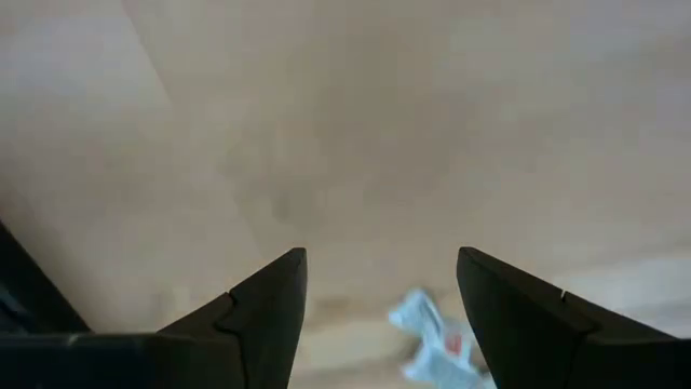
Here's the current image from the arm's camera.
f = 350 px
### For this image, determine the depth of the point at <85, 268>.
Around 201 millimeters.

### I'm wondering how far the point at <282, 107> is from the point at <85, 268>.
Around 154 millimeters.

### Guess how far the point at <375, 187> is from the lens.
Approximately 175 millimeters.

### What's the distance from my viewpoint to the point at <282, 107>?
Estimated at 157 millimeters.

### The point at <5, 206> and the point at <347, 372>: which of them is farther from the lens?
The point at <347, 372>, it's more distant.

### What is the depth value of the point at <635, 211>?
Roughly 179 millimeters from the viewpoint.

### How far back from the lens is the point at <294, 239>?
The point at <294, 239> sits about 189 millimeters away.

